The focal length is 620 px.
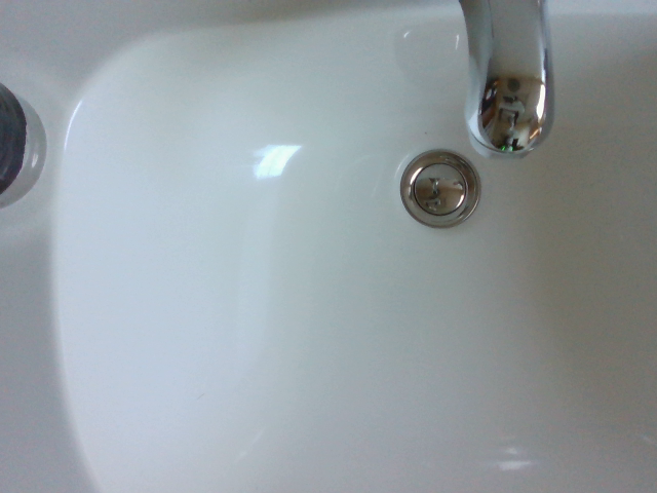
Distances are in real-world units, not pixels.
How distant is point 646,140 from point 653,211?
0.156 feet

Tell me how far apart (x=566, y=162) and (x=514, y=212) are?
47mm

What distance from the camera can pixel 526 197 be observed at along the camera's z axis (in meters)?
0.43

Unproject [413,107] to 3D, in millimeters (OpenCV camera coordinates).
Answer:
(55, -92, 406)

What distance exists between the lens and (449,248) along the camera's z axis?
1.392ft

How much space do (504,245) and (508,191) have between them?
0.04 metres

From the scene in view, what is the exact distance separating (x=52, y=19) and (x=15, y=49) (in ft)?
0.08

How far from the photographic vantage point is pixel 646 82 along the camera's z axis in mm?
396

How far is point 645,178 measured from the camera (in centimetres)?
42.0

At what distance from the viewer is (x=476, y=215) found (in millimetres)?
425

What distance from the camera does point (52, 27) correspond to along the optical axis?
0.30 metres

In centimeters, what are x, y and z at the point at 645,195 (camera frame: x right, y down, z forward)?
(21.2, -3.5, 42.0)

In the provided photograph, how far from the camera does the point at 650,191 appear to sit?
419 mm

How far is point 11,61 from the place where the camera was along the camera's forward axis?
304 millimetres

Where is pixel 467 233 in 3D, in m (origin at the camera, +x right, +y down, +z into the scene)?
(0.095, -0.010, 0.425)

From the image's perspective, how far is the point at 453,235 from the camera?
1.392 ft
